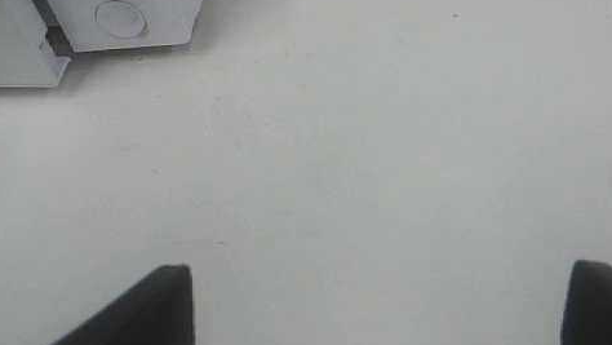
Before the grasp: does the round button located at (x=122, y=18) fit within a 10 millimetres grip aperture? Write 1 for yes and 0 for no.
0
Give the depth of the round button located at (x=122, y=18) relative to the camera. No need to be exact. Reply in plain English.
Roughly 493 millimetres.
